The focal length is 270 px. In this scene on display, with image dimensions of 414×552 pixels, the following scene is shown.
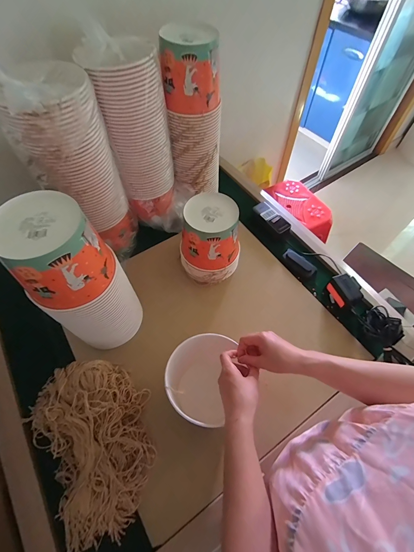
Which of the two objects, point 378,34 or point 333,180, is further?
point 333,180

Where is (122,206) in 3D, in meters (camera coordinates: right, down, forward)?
(-0.215, -0.177, 0.678)

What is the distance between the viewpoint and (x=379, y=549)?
0.21 m

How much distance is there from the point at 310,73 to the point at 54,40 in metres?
0.99

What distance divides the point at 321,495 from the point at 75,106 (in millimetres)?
634

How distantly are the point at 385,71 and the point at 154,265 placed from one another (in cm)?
190.4

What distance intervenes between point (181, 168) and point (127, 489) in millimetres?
772

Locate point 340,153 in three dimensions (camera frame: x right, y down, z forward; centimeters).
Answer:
(101.6, -93.2, 201.5)

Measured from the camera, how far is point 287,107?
3.996 ft

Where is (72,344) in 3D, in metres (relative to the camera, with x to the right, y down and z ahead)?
(-0.327, 0.168, 0.646)

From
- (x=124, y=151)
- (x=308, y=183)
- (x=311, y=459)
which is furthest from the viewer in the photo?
(x=308, y=183)

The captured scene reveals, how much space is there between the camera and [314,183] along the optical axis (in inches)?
82.88

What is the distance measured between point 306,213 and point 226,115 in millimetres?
639

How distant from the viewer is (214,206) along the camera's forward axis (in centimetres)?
64.0

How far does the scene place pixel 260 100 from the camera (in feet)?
3.97

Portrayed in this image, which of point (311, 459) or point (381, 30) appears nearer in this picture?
point (311, 459)

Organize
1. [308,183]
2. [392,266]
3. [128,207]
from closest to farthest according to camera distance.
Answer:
[128,207]
[392,266]
[308,183]

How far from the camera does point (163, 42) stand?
1.844 ft

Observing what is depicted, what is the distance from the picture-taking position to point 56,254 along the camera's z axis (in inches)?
14.37

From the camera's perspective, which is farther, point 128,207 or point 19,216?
point 128,207

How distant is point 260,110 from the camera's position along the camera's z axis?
1.25 metres

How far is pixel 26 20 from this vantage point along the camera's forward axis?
2.071ft

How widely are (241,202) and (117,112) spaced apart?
19.05 inches
